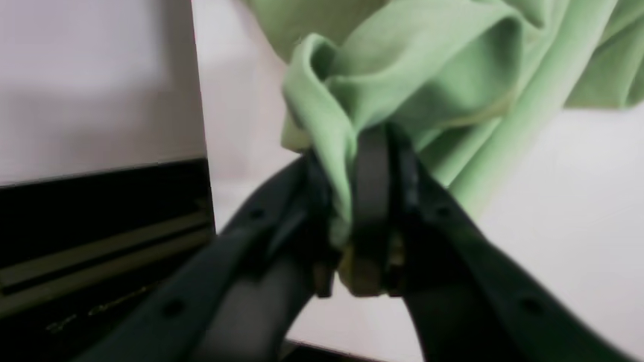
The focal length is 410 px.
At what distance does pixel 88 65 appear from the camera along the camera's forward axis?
1.629ft

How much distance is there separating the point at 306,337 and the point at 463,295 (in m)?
0.320

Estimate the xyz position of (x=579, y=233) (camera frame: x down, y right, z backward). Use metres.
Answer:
(0.031, 0.149, -0.222)

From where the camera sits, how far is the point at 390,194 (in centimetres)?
9.4

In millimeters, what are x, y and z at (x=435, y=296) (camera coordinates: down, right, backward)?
(24, 24, -84)

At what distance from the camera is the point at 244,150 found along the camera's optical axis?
374 millimetres

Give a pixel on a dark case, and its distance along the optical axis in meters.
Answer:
(21, 272), 1.010 meters

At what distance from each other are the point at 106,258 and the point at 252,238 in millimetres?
1237

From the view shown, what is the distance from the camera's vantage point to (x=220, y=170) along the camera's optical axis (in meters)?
0.397

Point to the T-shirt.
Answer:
[469, 34]

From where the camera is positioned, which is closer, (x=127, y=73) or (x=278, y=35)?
(x=278, y=35)

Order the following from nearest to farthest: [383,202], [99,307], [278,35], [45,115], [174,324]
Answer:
[174,324], [383,202], [278,35], [45,115], [99,307]

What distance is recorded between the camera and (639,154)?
7.87 inches

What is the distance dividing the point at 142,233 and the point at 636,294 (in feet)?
4.148

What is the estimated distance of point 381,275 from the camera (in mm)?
99

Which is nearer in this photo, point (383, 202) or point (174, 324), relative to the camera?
point (174, 324)

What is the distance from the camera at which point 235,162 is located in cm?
38.3

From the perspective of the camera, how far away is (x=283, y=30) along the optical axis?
0.301 m

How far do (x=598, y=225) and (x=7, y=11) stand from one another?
55.8 centimetres
